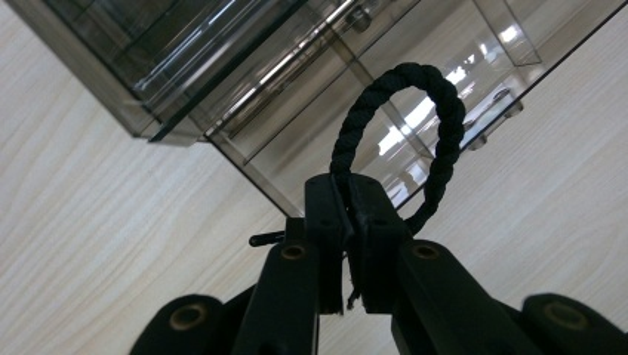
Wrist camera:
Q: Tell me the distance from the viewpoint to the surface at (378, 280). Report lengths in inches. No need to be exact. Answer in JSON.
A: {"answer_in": 3}
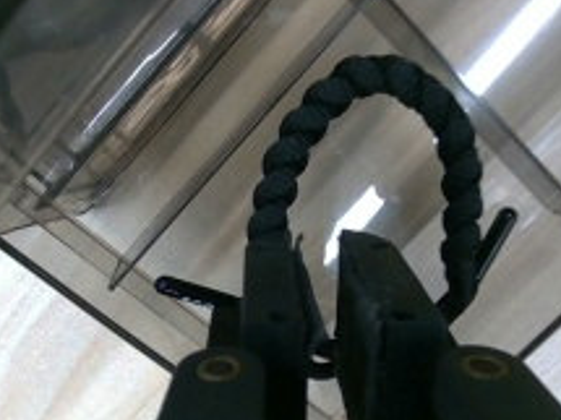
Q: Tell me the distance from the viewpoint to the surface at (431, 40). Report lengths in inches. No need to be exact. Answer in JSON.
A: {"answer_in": 6}
